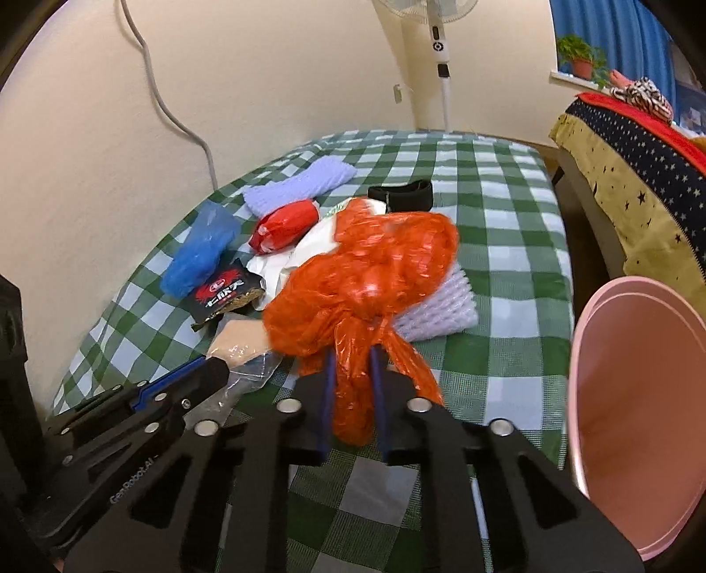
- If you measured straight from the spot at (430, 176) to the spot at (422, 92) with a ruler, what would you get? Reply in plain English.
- 1230 mm
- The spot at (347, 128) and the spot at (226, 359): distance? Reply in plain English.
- About 771 mm.
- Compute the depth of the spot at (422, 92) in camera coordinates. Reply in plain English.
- The depth is 1111 mm.
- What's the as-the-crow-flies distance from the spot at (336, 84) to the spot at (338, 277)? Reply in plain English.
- Looks like 741 mm.
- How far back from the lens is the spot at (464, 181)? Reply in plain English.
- 281 mm, roughly.
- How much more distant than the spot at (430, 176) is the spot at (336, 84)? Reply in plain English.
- Estimated 293 mm.
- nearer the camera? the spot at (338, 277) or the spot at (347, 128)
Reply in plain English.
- The closer one is the spot at (338, 277).
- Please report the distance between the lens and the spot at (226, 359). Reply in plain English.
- The depth is 143 mm.
